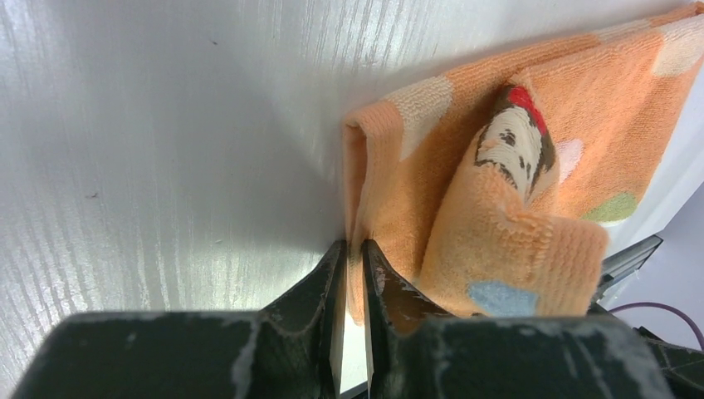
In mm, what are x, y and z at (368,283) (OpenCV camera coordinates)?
(3, 23, 99)

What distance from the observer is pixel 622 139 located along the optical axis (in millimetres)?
216

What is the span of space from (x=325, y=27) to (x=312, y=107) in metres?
0.02

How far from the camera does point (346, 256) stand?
0.460 ft

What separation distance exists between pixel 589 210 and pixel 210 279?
242mm

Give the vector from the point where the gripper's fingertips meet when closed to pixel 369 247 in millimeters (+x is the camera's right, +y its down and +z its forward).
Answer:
(6, -2, -23)

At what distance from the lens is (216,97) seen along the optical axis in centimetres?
9.1

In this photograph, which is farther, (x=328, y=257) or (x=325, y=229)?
(x=325, y=229)

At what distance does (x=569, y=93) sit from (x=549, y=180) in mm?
48

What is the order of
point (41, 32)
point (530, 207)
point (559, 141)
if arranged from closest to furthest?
point (41, 32) < point (530, 207) < point (559, 141)

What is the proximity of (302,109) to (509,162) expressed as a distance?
0.07 m

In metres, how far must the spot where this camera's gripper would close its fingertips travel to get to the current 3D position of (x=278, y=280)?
0.03

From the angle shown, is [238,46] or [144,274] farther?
[144,274]

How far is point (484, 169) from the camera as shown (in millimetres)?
123

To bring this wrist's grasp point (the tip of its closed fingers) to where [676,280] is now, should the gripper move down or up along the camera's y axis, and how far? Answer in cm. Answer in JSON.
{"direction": "down", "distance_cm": 12.7}

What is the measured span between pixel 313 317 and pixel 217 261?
0.06 metres

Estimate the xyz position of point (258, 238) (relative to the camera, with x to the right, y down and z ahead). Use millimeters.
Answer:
(-34, 13, 125)

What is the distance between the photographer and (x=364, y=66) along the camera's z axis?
11.0 cm

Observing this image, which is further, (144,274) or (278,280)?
(278,280)

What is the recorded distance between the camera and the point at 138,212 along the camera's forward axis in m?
0.10

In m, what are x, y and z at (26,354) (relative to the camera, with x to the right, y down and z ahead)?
(-0.095, 0.044, 0.102)

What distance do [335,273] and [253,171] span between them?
0.130ft

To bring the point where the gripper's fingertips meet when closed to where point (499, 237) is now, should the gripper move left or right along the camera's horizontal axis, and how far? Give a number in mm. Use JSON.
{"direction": "right", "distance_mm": 48}

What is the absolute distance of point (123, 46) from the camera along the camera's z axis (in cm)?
7.5

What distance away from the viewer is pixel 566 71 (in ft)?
0.49

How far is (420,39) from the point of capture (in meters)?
0.12

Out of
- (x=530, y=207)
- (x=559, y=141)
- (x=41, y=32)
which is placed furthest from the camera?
(x=559, y=141)
